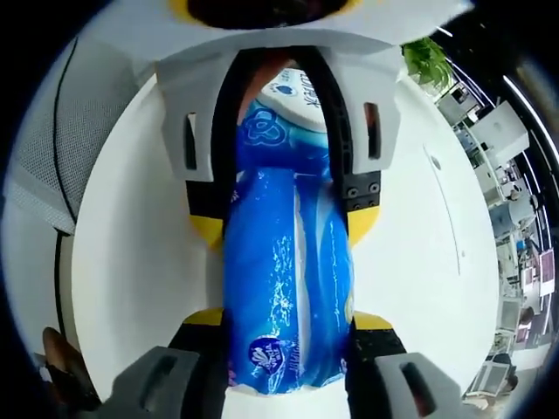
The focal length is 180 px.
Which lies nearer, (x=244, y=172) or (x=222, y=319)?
(x=222, y=319)

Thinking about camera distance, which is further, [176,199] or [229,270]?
[176,199]

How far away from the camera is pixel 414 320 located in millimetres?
166

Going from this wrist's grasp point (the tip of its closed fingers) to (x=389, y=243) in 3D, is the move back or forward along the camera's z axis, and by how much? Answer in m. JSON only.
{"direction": "forward", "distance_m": 0.058}

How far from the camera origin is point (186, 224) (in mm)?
133

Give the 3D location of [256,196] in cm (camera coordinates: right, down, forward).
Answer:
(-1.7, -1.5, 9.6)

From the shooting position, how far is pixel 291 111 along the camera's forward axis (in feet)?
0.366

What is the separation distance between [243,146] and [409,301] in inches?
9.21

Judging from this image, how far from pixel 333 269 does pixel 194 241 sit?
10.5cm

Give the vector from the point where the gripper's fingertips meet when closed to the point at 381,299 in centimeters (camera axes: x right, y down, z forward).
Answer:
(8.5, 2.1, 3.4)

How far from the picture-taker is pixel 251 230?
89 millimetres

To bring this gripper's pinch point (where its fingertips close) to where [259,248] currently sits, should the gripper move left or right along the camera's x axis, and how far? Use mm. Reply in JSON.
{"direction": "left", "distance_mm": 24}

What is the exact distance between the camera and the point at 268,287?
79 mm

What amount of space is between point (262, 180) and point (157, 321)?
0.133 meters

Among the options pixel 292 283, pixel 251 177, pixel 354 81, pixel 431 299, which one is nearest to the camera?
pixel 354 81

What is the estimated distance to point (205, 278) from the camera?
12.6 centimetres

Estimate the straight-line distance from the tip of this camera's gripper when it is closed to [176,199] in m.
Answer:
0.131

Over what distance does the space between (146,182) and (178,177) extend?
0.094m

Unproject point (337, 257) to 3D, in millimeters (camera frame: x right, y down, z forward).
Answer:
(26, 17, 91)

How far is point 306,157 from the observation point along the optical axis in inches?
4.83

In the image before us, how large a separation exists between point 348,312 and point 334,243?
3.7cm

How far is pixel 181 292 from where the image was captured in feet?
0.382

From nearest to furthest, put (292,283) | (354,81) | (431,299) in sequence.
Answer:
(354,81) → (292,283) → (431,299)

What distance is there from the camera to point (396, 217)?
20.2 centimetres

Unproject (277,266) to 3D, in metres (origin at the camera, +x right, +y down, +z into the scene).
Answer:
(-0.005, 0.019, 0.083)

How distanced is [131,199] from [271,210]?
138mm

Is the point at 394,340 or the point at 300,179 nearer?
the point at 394,340
